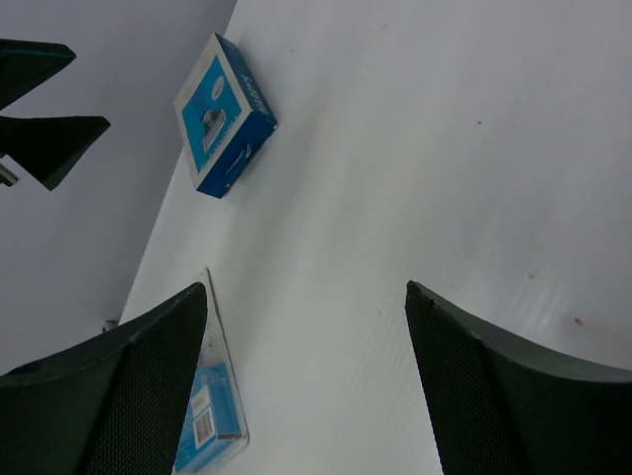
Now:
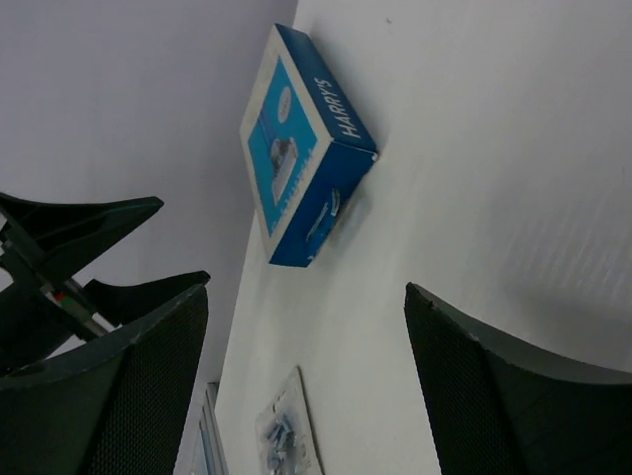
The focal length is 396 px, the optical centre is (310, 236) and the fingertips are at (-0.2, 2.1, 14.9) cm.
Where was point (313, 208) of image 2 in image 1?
[233, 153]
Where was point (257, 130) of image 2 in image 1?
[192, 104]
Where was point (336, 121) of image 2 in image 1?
[254, 102]
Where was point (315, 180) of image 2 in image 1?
[237, 135]
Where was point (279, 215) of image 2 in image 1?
[207, 158]
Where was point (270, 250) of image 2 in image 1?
[197, 181]
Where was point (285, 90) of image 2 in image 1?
[219, 78]
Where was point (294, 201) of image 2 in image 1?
[220, 148]
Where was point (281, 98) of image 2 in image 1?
[215, 83]
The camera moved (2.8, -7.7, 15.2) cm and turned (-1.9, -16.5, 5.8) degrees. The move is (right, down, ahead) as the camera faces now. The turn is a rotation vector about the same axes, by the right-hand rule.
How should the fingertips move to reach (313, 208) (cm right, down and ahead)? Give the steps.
In image 1: (233, 153)
Lens distortion: small
Corrected for the turn = (233, 153) rotated by (1.9, 16.5, -5.8) degrees = (339, 143)
Parallax in y = 143 - 208 = -65 px
Pixels from centre = 143 - 236 = -93 px
Depth = (focal length * move down - pixels from centre * move ahead) / parallax = (396 * (-7.7) - (-93) * 15.2) / (-65) = (-3049.2 - (-1413.6)) / (-65) = -1635.6 / (-65) = 25.2 cm
Right of the camera = (x - centre x) * depth / focal length = (313 - 310) * 25.2 / 396 = 0.2 cm
Down from the camera = (y - centre y) * depth / focal length = (208 - 236) * 25.2 / 396 = -1.8 cm
Offset = (right, down, depth) - fingertips = (0.2, -1.8, 25.2) - (-0.2, 2.1, 14.9) = (0.4, -3.9, 10.3) cm
Between the fingers? no
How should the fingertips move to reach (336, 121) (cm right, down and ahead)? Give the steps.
In image 1: (254, 102)
Lens distortion: small
Corrected for the turn = (254, 102) rotated by (1.9, 16.5, -5.8) degrees = (355, 88)
Parallax in y = 88 - 121 = -33 px
Pixels from centre = 88 - 236 = -148 px
Depth = (focal length * move down - pixels from centre * move ahead) / parallax = (396 * (-7.7) - (-148) * 15.2) / (-33) = (-3049.2 - (-2249.6)) / (-33) = -799.6 / (-33) = 24.2 cm
Right of the camera = (x - centre x) * depth / focal length = (336 - 310) * 24.2 / 396 = 1.6 cm
Down from the camera = (y - centre y) * depth / focal length = (121 - 236) * 24.2 / 396 = -7.0 cm
Offset = (right, down, depth) - fingertips = (1.6, -7.0, 24.2) - (-0.2, 2.1, 14.9) = (1.8, -9.1, 9.3) cm
Between the fingers? no
